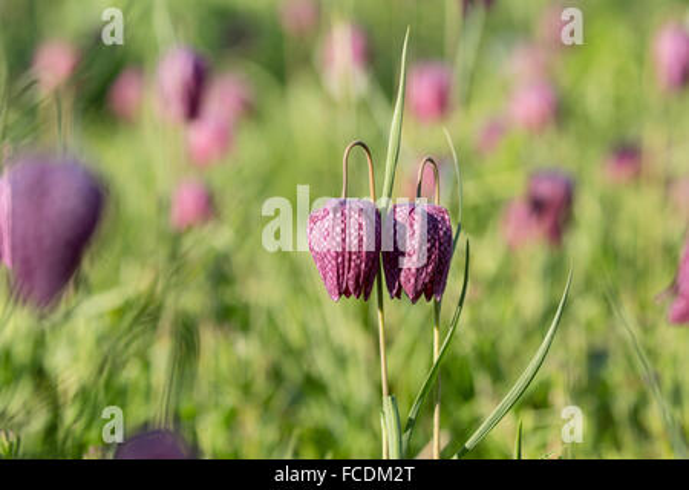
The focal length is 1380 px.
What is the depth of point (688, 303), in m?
0.617
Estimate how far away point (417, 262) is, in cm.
52.5
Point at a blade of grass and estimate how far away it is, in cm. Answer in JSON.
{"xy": [437, 363], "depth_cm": 51.2}
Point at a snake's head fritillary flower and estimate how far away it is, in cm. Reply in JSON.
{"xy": [348, 239], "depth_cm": 52.2}
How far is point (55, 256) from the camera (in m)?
0.469
